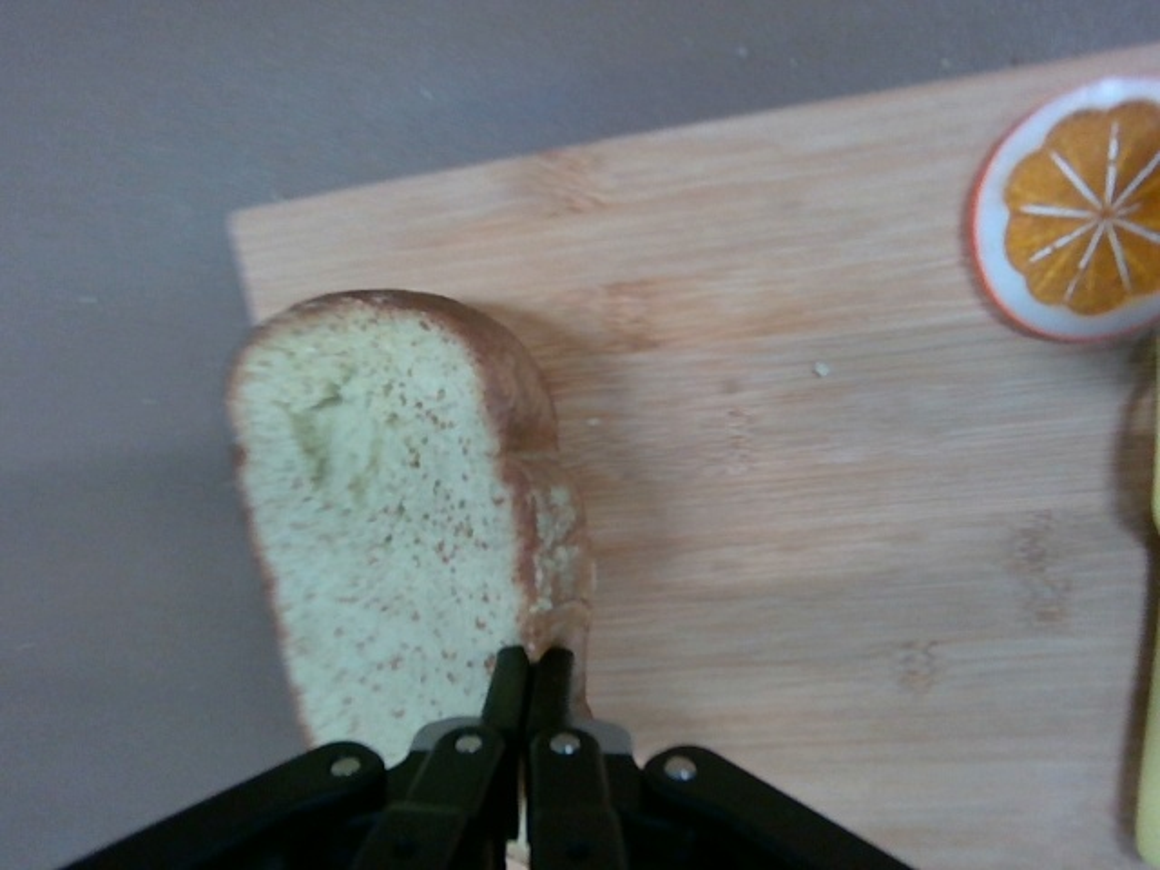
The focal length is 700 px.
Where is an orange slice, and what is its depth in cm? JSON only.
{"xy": [1064, 222], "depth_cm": 16.4}
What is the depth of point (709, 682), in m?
0.213
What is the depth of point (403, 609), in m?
0.163
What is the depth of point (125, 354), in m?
0.226
